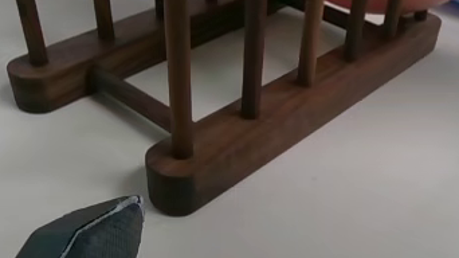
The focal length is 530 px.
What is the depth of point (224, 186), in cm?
20.8
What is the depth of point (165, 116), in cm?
22.6
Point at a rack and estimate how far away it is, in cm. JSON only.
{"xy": [206, 155], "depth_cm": 20.0}
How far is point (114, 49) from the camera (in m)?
0.26
